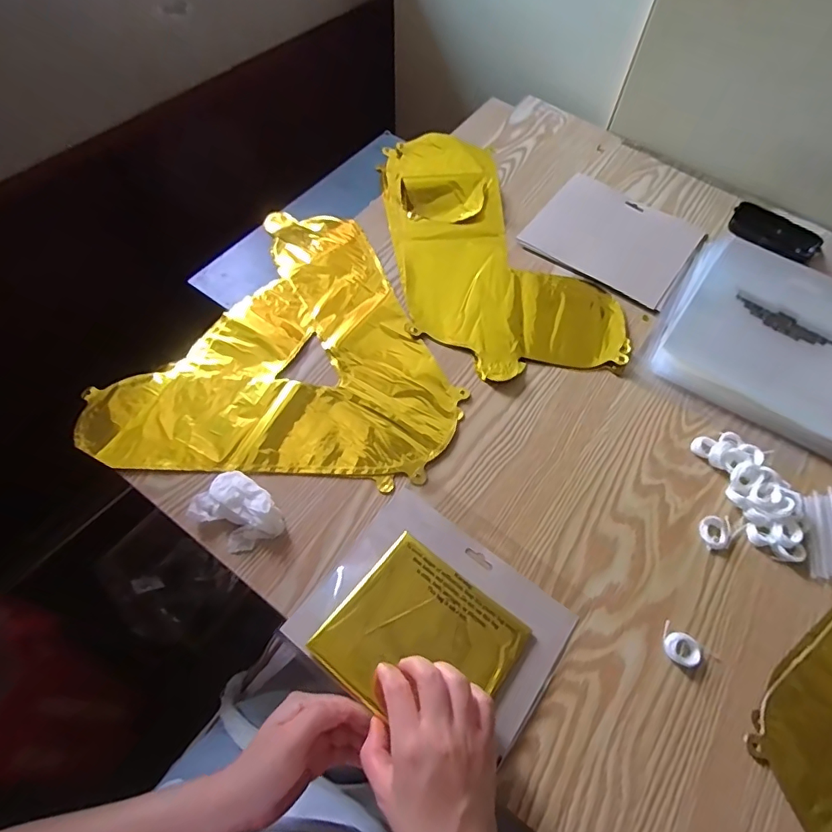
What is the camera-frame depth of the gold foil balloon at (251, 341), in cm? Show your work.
Edge pixels: (83, 395), (467, 395)
Physical size parallel to the image plane ≈ 43.1 cm
Size in the image = 467 - 83 = 384 px
Focal length ≈ 500 px
Depth = focal length * physical size / size in the image = 500 * 43.1 / 384 = 56.1 cm
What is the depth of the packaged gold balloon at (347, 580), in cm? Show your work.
Edge pixels: (340, 560), (533, 709)
Physical size parallel to the image plane ≈ 20.6 cm
Size in the image = sqrt((533 - 340)^2 + (709 - 560)^2) = 244 px
Depth = focal length * physical size / size in the image = 500 * 20.6 / 244 = 42.2 cm
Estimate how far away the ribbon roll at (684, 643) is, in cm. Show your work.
Edge pixels: (662, 635), (702, 662)
Physical size parallel to the image plane ≈ 4.0 cm
Size in the image = sqrt((702 - 662)^2 + (662 - 635)^2) = 48 px
Depth = focal length * physical size / size in the image = 500 * 4.0 / 48 = 41.7 cm
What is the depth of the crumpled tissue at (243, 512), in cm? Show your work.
Edge pixels: (213, 479), (277, 537)
Physical size parallel to the image plane ≈ 7.7 cm
Size in the image = sqrt((277 - 213)^2 + (537 - 479)^2) = 86 px
Depth = focal length * physical size / size in the image = 500 * 7.7 / 86 = 44.8 cm
